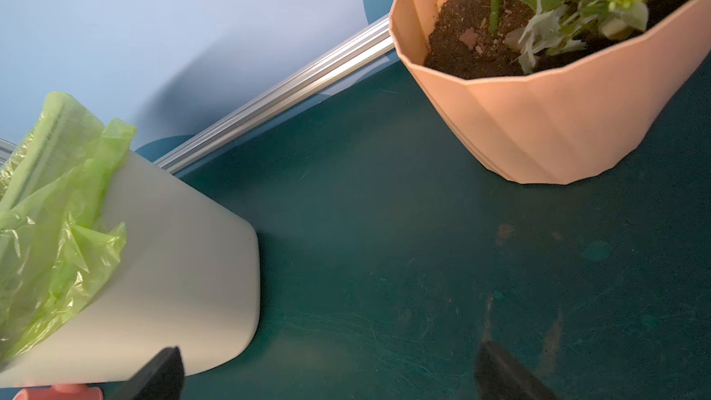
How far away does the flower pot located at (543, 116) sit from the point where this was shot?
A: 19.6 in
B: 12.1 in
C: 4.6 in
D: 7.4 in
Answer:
D: 7.4 in
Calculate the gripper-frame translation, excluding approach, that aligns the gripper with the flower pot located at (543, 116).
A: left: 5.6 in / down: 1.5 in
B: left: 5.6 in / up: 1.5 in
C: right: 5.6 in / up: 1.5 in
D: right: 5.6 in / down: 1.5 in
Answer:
C: right: 5.6 in / up: 1.5 in
